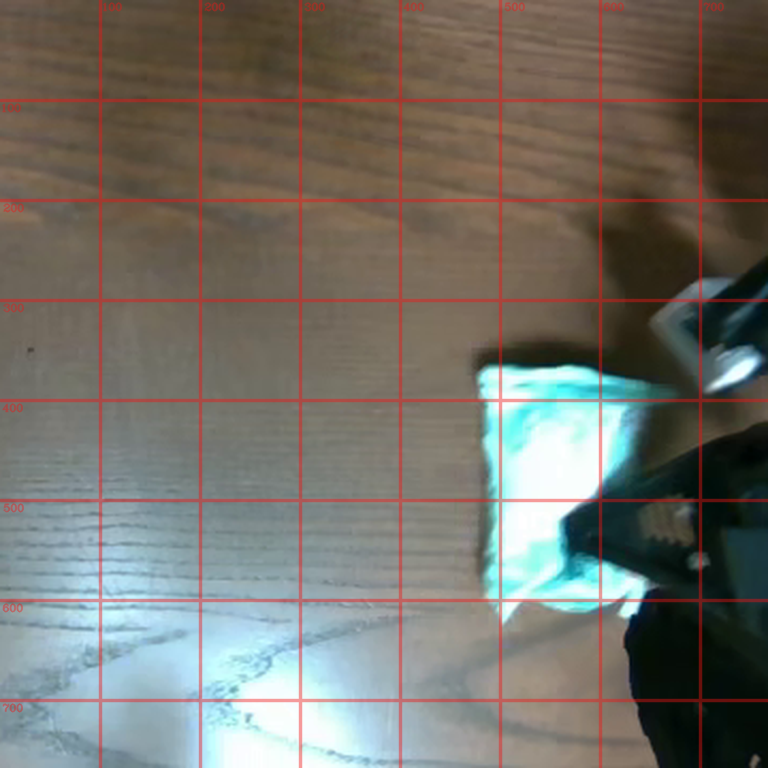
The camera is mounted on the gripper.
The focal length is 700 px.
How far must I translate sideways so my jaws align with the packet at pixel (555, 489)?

To line the gripper up with the packet at pixel (555, 489), it needs to move 0.128 m to the right.

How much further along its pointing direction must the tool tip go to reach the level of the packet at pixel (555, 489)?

The gripper's remaining advance to be level with the packet at pixel (555, 489) is 0.205 m.

